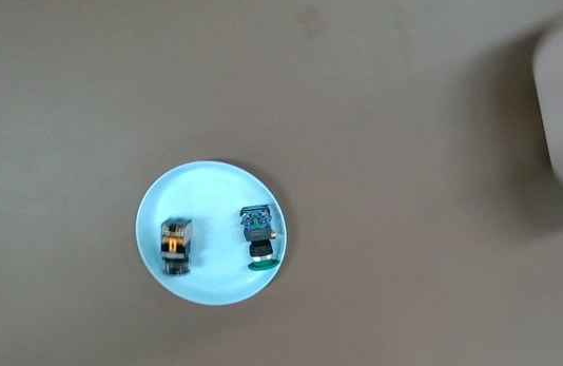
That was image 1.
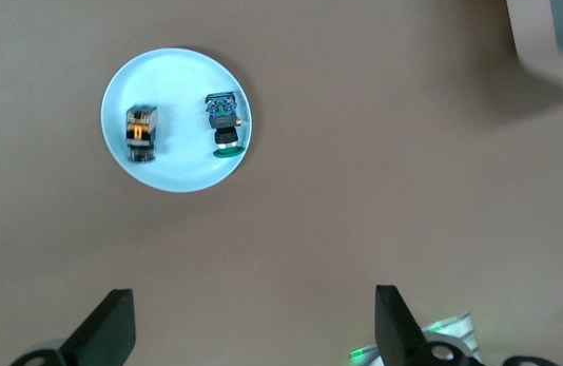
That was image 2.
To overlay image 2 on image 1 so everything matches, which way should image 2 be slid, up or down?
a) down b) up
a)
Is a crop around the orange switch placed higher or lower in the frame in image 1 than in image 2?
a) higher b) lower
b)
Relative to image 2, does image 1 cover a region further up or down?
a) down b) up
b)
